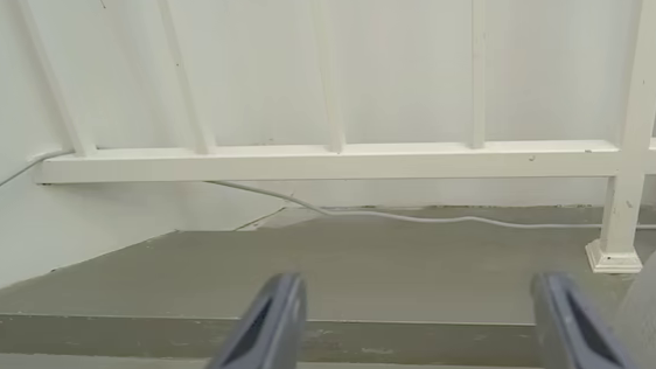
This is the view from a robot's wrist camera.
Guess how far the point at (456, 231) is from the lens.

The point at (456, 231) sits about 0.896 meters away.

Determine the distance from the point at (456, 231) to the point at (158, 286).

My estimate is 0.461 meters.

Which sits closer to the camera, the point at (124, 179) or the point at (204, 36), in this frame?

That would be the point at (124, 179).

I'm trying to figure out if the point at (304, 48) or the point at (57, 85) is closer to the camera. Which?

It's the point at (57, 85).

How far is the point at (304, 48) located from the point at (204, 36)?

Straight line: 0.164 meters.

